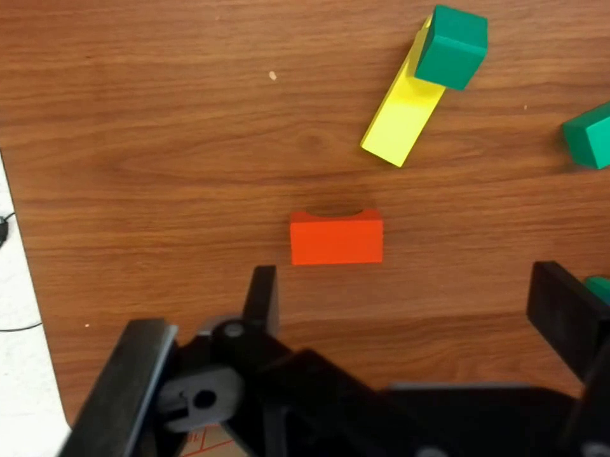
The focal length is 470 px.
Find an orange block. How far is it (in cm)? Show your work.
Location: (330, 240)
Opposite edges: (290, 238), (382, 236)
Size in pixels = √((382 - 290)² + (238 - 236)²) = 92 px
Physical size ≈ 6.1 cm
Depth = focal length × physical size / size in pixels = 470 × 6.1 / 92 = 31.2 cm
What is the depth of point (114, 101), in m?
0.31
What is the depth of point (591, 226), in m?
0.34
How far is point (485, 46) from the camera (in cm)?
23.9
